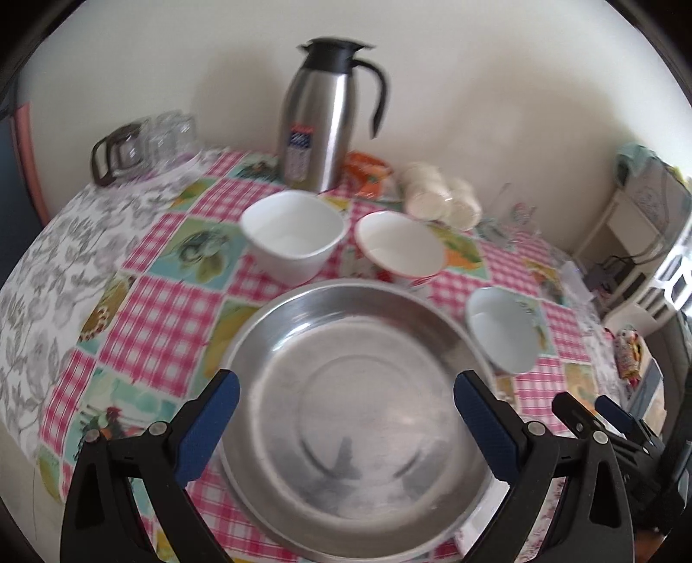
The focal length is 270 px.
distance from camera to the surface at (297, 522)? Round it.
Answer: 13 cm
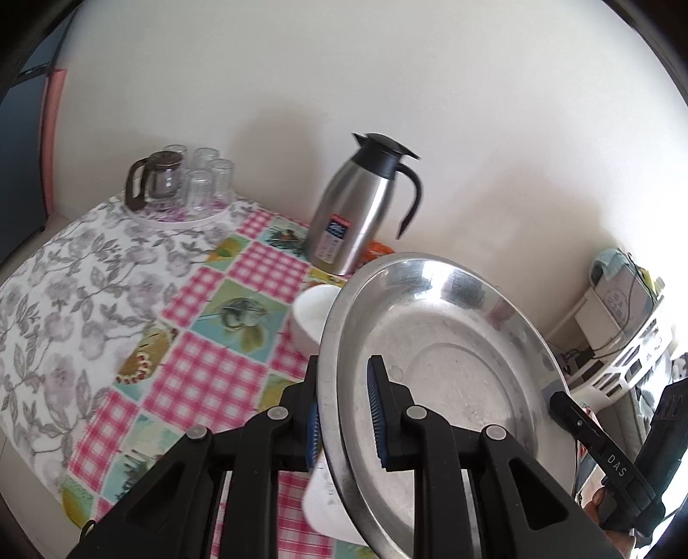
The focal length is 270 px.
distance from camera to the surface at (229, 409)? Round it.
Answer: 27 cm
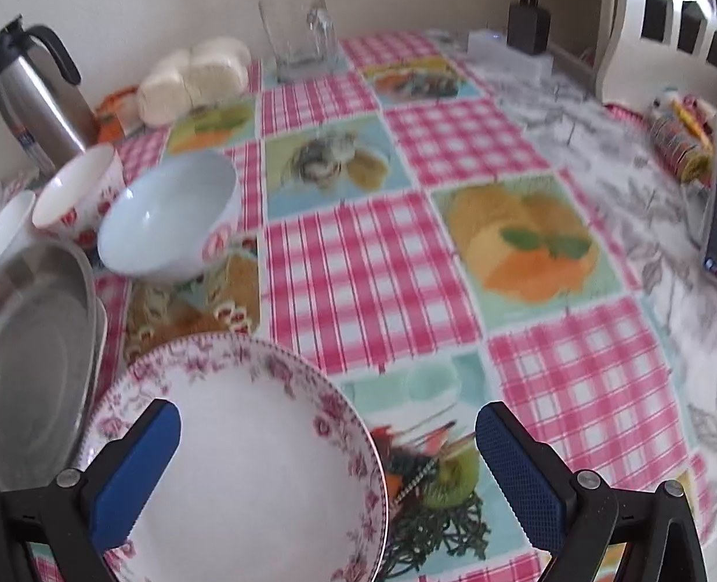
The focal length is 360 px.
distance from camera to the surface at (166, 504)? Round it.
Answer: 16 cm
